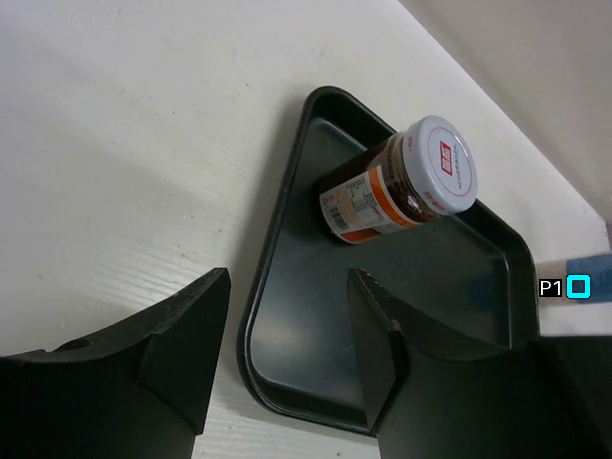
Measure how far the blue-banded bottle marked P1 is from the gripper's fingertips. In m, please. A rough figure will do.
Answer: about 0.43 m
